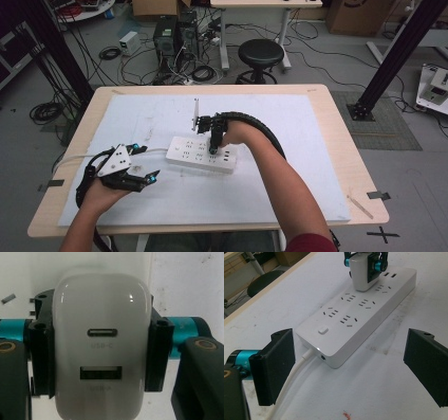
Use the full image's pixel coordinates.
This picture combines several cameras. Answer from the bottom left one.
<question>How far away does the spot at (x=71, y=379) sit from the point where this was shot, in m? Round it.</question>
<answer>0.09 m</answer>
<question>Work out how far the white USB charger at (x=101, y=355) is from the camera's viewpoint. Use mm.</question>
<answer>86 mm</answer>
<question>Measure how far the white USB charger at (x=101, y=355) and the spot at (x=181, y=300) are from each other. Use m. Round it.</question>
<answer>0.09 m</answer>
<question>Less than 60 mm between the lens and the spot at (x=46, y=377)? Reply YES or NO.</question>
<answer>NO</answer>
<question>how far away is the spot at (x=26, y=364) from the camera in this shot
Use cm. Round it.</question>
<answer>7 cm</answer>
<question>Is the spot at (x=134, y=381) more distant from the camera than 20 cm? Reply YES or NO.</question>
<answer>NO</answer>
